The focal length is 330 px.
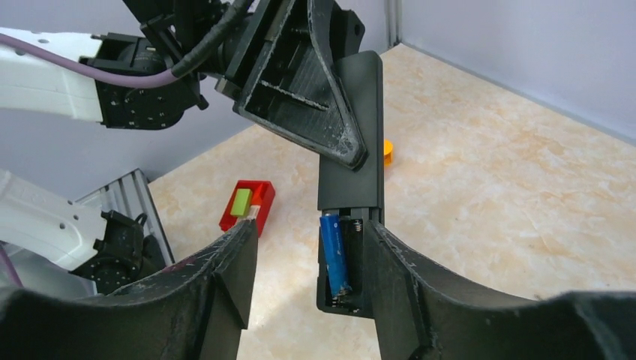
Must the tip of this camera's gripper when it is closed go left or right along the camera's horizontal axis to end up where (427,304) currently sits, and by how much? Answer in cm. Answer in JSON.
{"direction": "right", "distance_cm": 2.7}

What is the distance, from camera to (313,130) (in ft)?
0.610

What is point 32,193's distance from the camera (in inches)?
13.65

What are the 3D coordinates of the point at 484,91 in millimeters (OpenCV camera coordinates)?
(341, -186, 662)

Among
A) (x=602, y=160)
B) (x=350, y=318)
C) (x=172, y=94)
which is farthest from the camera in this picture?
(x=602, y=160)

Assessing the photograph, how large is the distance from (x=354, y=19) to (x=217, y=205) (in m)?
0.460

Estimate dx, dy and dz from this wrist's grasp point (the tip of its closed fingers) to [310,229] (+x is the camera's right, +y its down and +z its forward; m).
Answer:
(-0.009, 0.056, 0.381)

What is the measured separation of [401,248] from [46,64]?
0.285m

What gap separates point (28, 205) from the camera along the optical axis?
0.337 meters

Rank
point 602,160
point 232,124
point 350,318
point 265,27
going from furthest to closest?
point 232,124
point 602,160
point 350,318
point 265,27

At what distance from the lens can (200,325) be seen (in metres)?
0.076

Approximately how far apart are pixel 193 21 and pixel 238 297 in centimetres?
21.8

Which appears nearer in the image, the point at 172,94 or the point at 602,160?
the point at 172,94

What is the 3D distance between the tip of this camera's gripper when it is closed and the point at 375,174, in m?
0.048

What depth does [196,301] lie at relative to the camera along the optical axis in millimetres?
73

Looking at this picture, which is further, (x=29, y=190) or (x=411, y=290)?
(x=29, y=190)

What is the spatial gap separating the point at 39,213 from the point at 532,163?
67.9 cm

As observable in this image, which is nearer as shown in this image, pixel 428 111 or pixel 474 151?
pixel 474 151

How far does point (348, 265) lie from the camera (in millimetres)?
172

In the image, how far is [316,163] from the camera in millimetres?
623

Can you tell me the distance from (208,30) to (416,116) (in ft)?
1.613

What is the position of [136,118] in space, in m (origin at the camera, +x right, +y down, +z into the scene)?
(-0.155, -0.054, 0.274)

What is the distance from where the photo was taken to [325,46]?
7.64 inches

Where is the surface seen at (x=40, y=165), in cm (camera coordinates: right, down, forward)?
(-52.9, -3.2, 61.1)

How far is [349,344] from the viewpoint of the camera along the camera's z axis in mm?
408

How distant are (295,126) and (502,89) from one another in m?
0.622

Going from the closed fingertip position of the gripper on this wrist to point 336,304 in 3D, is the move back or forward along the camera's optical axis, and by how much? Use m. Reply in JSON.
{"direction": "forward", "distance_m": 0.020}
